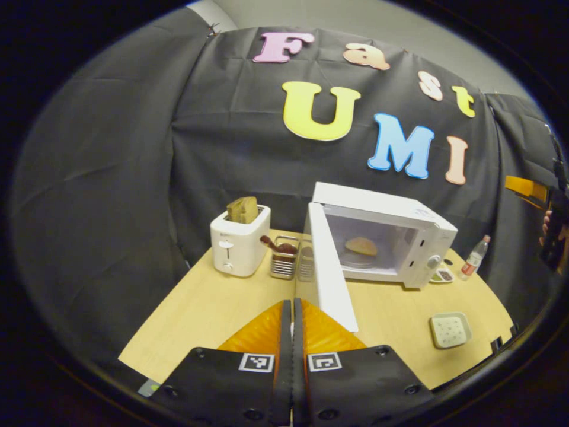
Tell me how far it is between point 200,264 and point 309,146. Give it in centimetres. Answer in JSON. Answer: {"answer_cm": 67.8}
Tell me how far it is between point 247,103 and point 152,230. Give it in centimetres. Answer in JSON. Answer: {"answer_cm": 76.3}
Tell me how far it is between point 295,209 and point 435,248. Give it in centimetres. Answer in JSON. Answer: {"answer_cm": 62.1}
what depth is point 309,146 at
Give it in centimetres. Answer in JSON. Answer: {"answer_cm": 77.7}
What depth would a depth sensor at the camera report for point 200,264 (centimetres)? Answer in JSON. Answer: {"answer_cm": 54.9}
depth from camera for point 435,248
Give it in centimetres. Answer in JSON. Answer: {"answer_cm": 41.2}
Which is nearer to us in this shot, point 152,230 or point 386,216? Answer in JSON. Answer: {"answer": "point 386,216"}
